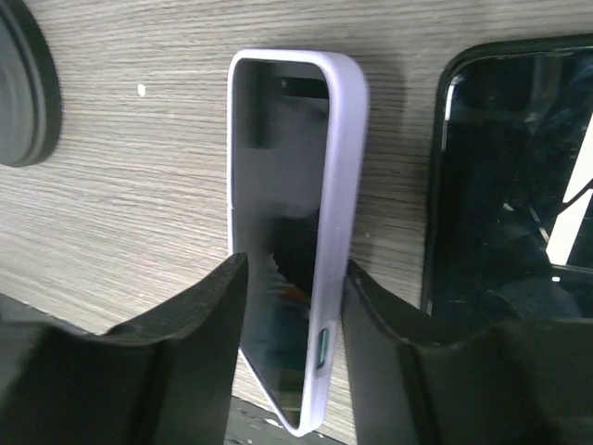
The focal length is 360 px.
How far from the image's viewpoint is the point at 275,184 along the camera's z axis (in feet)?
0.417

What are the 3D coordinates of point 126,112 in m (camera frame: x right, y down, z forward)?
(-0.091, -0.058, 0.192)

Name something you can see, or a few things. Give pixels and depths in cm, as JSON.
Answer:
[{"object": "lavender case", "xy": [288, 167], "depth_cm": 12.0}]

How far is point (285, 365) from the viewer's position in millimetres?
144

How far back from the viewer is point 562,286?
0.120 m

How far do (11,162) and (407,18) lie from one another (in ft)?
0.827

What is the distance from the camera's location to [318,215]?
114mm

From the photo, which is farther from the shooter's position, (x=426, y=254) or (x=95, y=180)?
(x=95, y=180)

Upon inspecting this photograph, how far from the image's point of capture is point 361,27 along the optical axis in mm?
128

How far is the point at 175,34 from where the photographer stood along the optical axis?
0.533 feet

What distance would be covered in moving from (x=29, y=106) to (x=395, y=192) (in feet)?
0.677

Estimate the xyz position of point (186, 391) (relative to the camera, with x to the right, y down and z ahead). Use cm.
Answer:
(-2.3, 3.5, 7.4)

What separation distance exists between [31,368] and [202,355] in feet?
0.171

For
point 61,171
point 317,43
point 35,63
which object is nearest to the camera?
point 317,43

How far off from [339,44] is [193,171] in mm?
95

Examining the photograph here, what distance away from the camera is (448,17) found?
11.6 cm

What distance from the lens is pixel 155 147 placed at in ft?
0.630

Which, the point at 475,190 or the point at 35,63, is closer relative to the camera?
the point at 475,190
